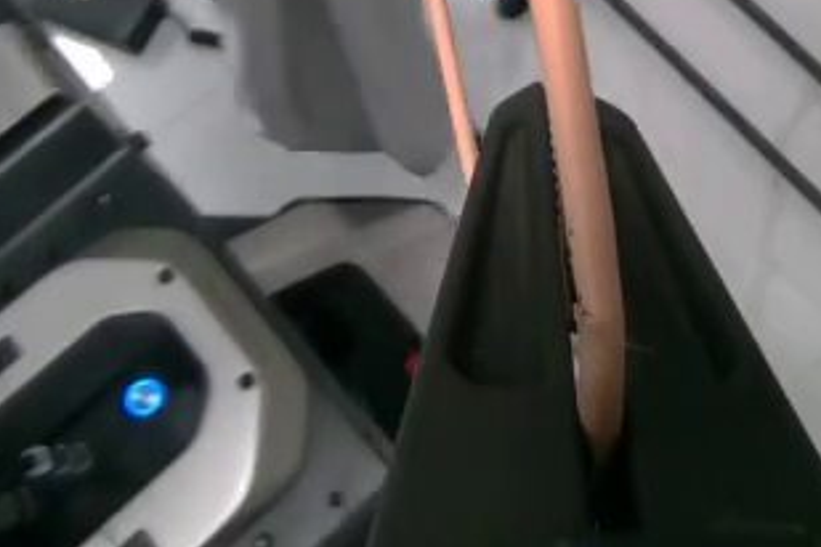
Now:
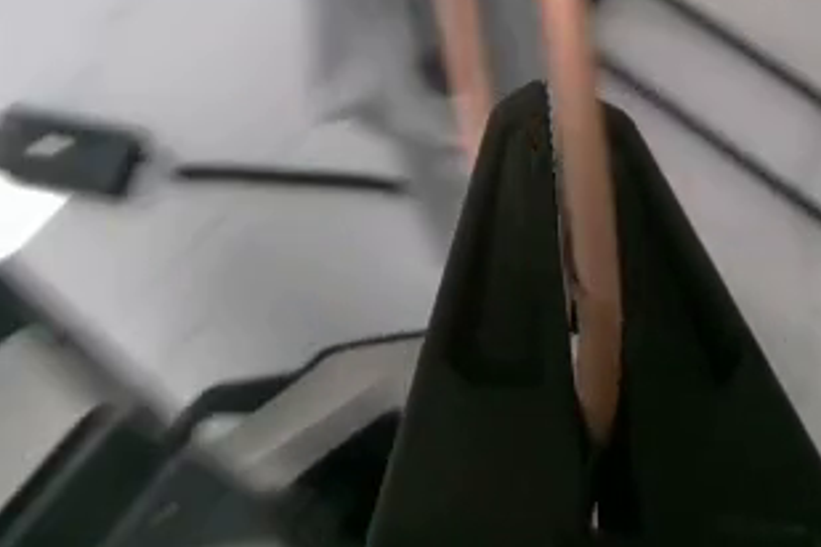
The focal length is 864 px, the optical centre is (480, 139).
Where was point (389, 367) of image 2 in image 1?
[351, 227]
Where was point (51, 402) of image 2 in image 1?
[22, 83]
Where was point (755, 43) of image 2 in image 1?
[760, 6]
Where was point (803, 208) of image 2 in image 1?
[775, 166]
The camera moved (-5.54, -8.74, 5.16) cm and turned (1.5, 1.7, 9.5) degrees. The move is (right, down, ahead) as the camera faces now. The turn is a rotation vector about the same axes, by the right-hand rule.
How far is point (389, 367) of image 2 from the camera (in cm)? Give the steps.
In image 1: (351, 227)
Lens distortion: small
With the camera's turn undone = (351, 227) rotated by (-1.5, -1.7, -9.5) degrees = (343, 273)
Parallax in y = 273 - 367 = -94 px
Pixels from centre = 273 - 139 = 134 px
Depth = (focal length * move down - pixels from centre * move ahead) / parallax = (864 * (-8.74) - 134 * 5.16) / (-94) = (-7551.36 - 691.44) / (-94) = -8242.8 / (-94) = 87.7 cm
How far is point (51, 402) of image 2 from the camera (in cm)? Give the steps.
In image 1: (22, 83)
Lens distortion: small
With the camera's turn undone = (22, 83) rotated by (-1.5, -1.7, -9.5) degrees = (-12, 185)
Parallax in y = 185 - 402 = -217 px
Pixels from centre = 185 - 139 = 46 px
Depth = (focal length * move down - pixels from centre * move ahead) / parallax = (864 * (-8.74) - 46 * 5.16) / (-217) = (-7551.36 - 237.36) / (-217) = -7788.72 / (-217) = 35.9 cm
